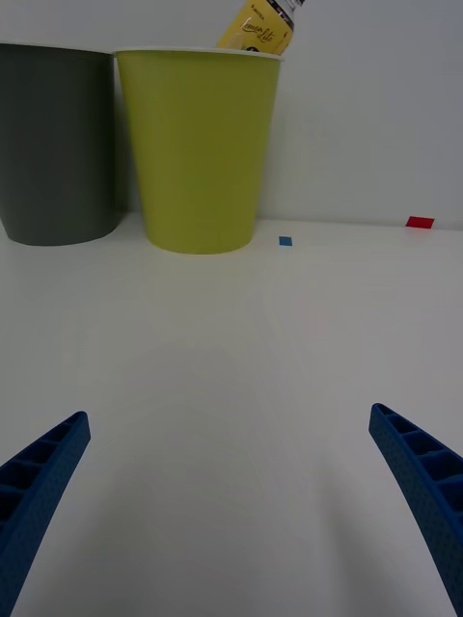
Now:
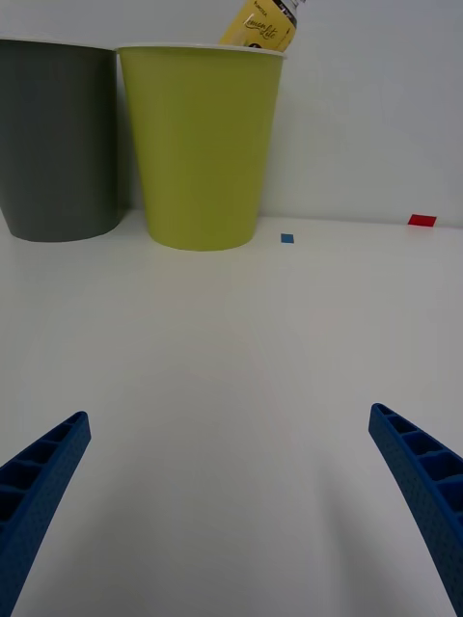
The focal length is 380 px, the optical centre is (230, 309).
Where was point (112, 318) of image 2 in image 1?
[110, 322]
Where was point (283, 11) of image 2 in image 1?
[280, 14]
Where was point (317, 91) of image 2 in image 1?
[315, 93]
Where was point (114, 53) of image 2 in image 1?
[111, 57]
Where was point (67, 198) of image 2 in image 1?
[64, 201]
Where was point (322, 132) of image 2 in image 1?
[320, 135]
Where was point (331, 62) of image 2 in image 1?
[328, 65]
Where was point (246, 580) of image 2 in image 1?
[245, 589]
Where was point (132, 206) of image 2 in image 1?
[130, 209]
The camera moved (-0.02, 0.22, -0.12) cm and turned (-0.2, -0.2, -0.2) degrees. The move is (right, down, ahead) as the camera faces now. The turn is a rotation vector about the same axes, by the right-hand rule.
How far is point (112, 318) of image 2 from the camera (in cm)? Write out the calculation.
Same point in image 1: (110, 322)
Lens distortion: small
Corrected for the turn = (110, 322) rotated by (0.2, 0.2, 0.2) degrees = (111, 320)
Disparity in y = 320 - 318 = 2 px, too small to triangulate
Estimated depth ≈ 36.0 cm
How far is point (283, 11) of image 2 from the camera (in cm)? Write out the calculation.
Same point in image 1: (280, 14)
Lens distortion: too large to triangulate
Estimated depth ≈ 39.2 cm
